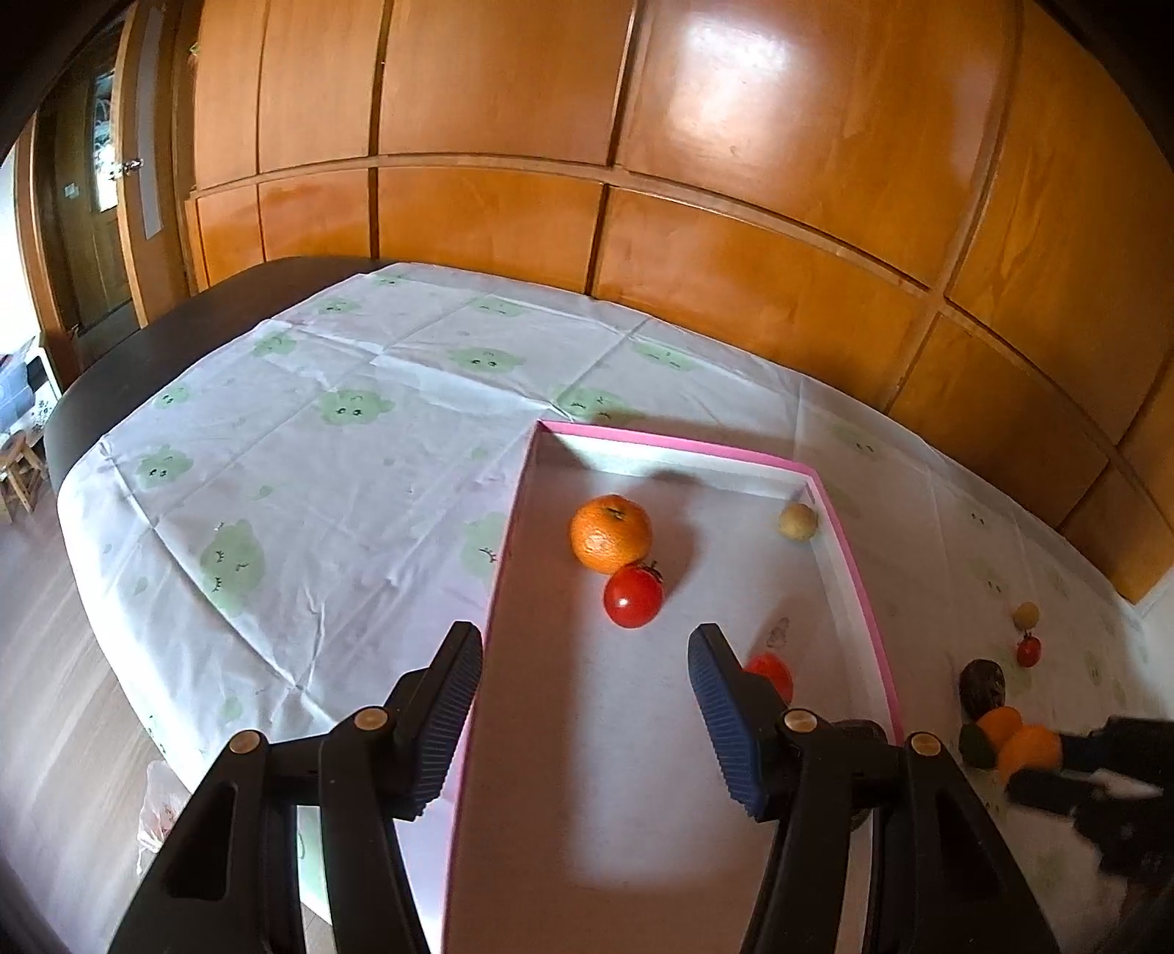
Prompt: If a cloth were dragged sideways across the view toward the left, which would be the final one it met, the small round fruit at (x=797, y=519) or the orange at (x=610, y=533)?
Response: the orange

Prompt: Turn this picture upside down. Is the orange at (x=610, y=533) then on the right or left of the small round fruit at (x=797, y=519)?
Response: right

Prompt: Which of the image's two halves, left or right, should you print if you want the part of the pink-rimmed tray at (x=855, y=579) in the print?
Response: right

